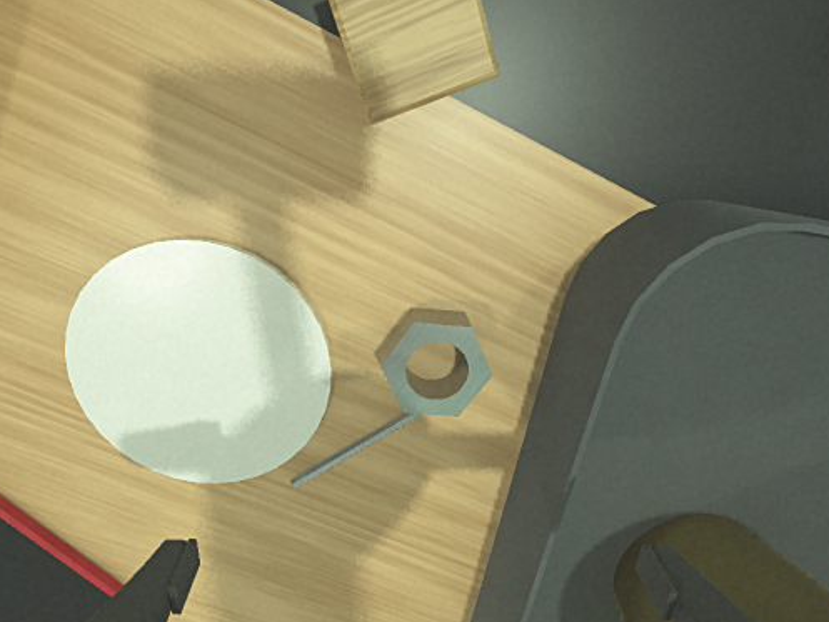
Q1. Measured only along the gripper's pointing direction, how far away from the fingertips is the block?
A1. 5.3 centimetres

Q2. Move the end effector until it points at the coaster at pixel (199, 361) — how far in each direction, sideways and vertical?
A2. left 7.3 centimetres, up 1.6 centimetres

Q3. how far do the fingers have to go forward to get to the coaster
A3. 7.8 centimetres

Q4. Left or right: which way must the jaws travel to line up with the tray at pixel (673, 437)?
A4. right

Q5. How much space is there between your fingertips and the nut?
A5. 7.5 centimetres

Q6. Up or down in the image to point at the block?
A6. up

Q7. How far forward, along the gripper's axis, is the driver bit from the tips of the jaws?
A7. 7.7 centimetres

